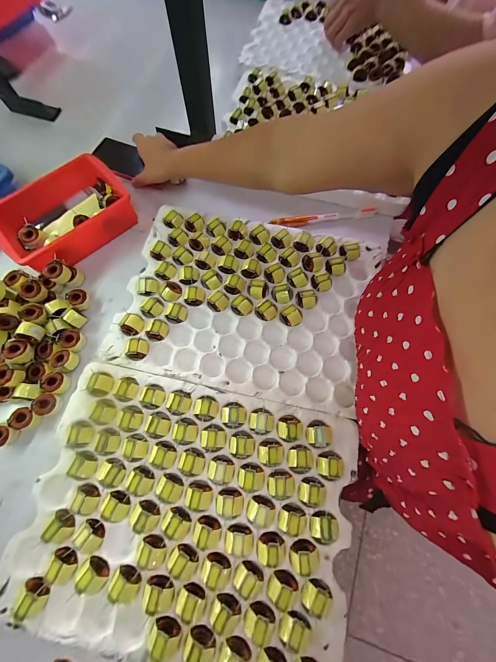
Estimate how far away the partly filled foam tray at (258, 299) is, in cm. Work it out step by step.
Endpoints: (112, 319), (355, 364)
Physical span ≈ 39.3 cm
Span in pixels = √((355 − 112)² + (364 − 319)²) = 247 px
Focal length ≈ 250 px
Depth = focal length × physical span / span in pixels = 250 × 39.3 / 247 = 39.8 cm
